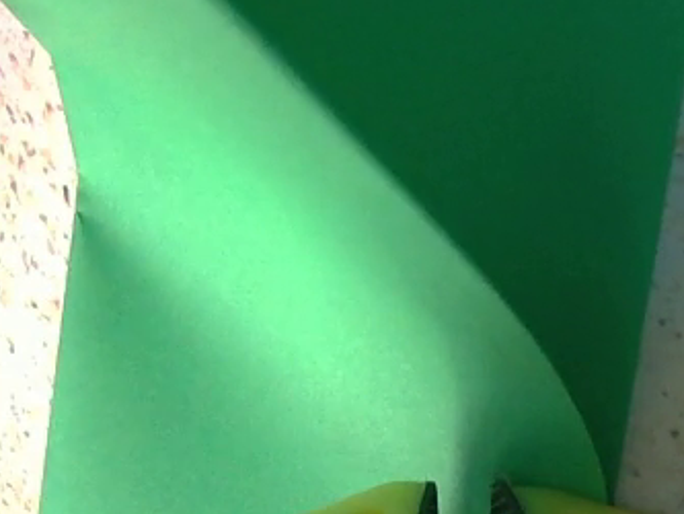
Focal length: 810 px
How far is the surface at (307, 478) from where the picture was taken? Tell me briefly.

About 11.5 centimetres from the camera.

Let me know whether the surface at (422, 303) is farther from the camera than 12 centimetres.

No

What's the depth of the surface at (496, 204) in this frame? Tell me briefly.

7.3 centimetres or so.

